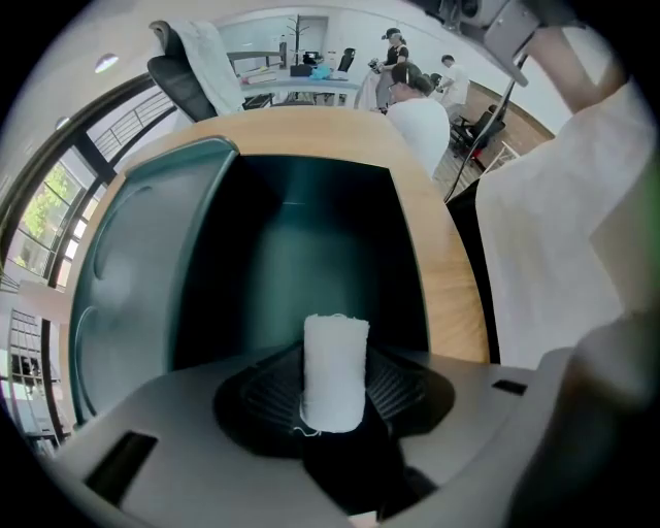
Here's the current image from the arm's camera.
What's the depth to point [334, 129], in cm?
26.8
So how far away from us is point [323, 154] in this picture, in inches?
8.8
